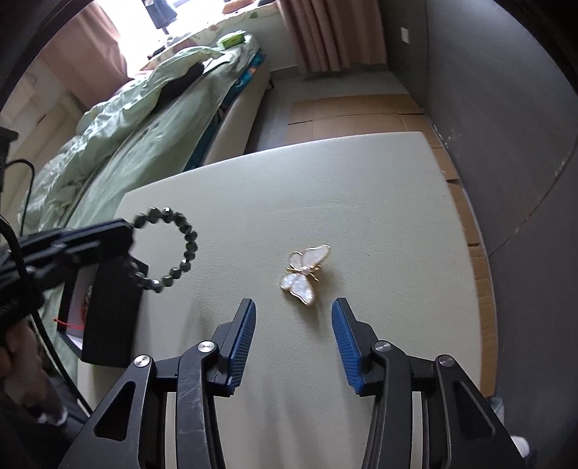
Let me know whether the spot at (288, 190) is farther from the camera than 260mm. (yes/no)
no
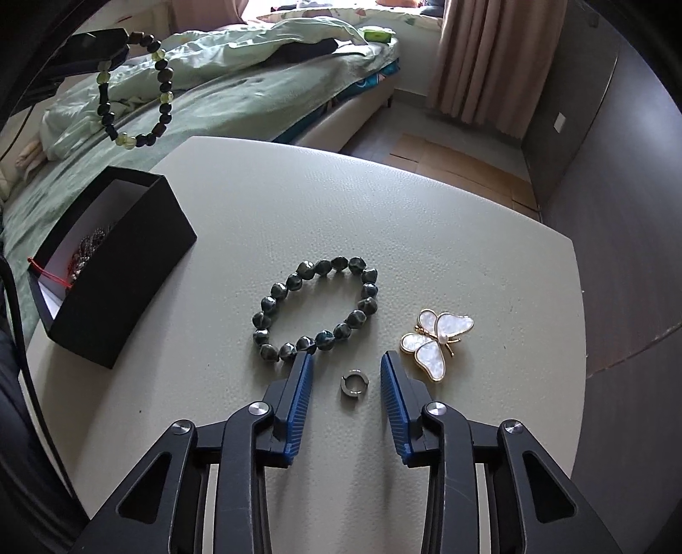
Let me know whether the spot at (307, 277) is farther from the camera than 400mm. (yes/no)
no
